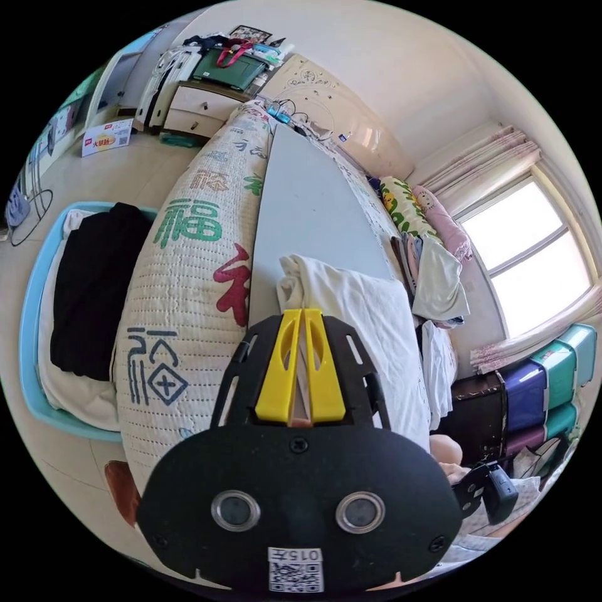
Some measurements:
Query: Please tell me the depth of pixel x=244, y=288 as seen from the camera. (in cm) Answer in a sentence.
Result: Judging by eye, pixel x=244, y=288 is 21.1 centimetres from the camera.
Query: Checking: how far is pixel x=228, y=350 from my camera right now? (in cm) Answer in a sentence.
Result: The camera is separated from pixel x=228, y=350 by 16.8 centimetres.
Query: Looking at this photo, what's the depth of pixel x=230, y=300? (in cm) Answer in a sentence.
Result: Relative to the camera, pixel x=230, y=300 sits at a depth of 19.4 centimetres.
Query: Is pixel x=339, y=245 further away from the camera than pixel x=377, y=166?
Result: No.
